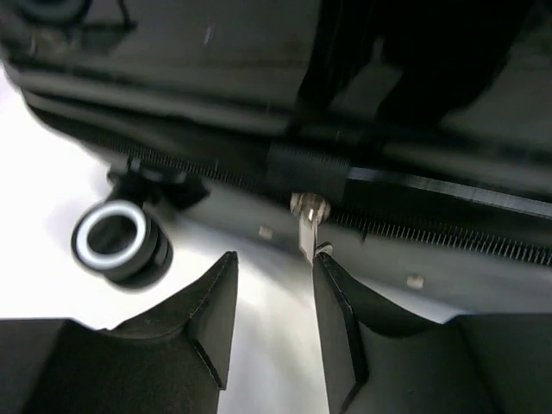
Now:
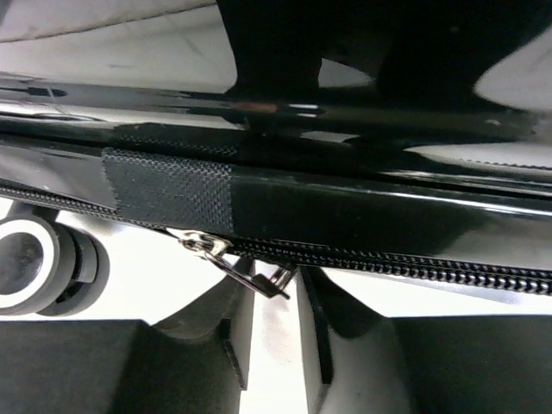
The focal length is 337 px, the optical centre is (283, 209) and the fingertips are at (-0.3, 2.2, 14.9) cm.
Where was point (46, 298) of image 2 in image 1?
[131, 266]
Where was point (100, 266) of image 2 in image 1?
[167, 256]
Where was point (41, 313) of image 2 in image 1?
[117, 279]
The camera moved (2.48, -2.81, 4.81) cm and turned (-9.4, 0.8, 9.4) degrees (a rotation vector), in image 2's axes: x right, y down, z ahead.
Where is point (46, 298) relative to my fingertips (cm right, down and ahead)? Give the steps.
Same point in image 1: (131, 266)
Lens distortion: small
With the camera's turn undone = (131, 266) rotated by (9.4, -0.8, -9.4) degrees = (135, 235)
Shift in x = 135 − 46 = 89 px
Pixels from centre = 135 − 283 = -148 px
Depth = (focal length × move right − pixels from centre × move ahead) / shift = (337 × 2.48 − (-148) × 4.81) / 89 = (835.76 − (-711.88)) / 89 = 1547.64 / 89 = 17.4 cm
Right of the camera ≈ -12.5 cm
Down from the camera ≈ 4.7 cm
From the fingertips = (right, down, depth) − fingertips = (-12.5, 4.7, 17.4) − (-0.3, 2.2, 14.9) = (-12.2, 2.5, 2.5) cm
Between the fingers? no
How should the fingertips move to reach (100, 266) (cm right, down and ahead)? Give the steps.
Same point in image 1: (167, 256)
Lens distortion: small
With the camera's turn undone = (167, 256) rotated by (9.4, -0.8, -9.4) degrees = (168, 219)
Shift in x = 168 − 100 = 68 px
Pixels from centre = 168 − 283 = -115 px
Depth = (focal length × move right − pixels from centre × move ahead) / shift = (337 × 2.48 − (-115) × 4.81) / 68 = (835.76 − (-553.15)) / 68 = 1388.91 / 68 = 20.4 cm
Right of the camera = (x − centre x) × depth / focal length = (100 − 283) × 20.4 / 337 = -11.1 cm
Down from the camera = (y − centre y) × depth / focal length = (266 − 209) × 20.4 / 337 = 3.5 cm
From the fingertips = (right, down, depth) − fingertips = (-11.1, 3.5, 20.4) − (-0.3, 2.2, 14.9) = (-10.8, 1.3, 5.5) cm
Between the fingers? no
